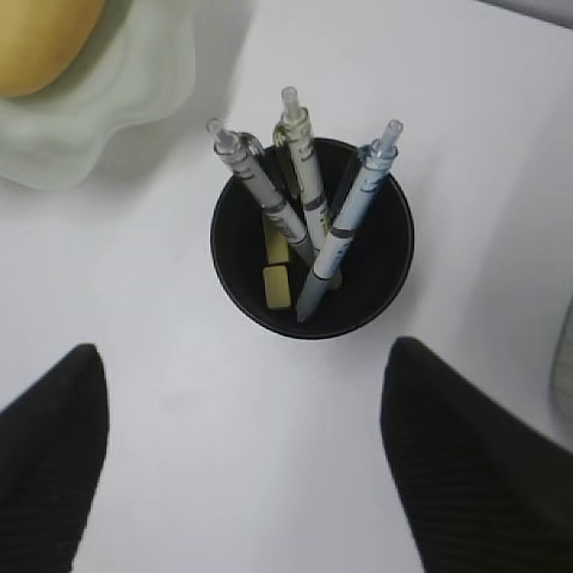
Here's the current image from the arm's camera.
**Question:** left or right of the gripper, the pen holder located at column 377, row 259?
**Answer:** Going by the photo, right.

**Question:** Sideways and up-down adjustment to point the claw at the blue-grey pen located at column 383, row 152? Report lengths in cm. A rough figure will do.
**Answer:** Move 5 cm right and 2 cm up.

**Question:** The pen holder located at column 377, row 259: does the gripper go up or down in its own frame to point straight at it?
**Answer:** To aim directly at the pen holder located at column 377, row 259, the end effector must shift, in its own frame, down.

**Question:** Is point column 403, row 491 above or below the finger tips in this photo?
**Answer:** Point column 403, row 491 appears below the finger tips in the photo.

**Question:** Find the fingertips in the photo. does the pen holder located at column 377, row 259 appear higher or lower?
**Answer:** In the photo, the pen holder located at column 377, row 259 appears higher than the fingertips.

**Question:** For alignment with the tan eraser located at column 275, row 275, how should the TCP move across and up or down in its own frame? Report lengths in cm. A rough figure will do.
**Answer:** To line the gripper up with the tan eraser located at column 275, row 275 in its own frame, it should move 2 cm right and 6 cm down.

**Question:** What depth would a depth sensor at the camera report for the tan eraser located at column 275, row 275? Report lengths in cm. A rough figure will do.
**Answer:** The tan eraser located at column 275, row 275 sits about 30 cm away.

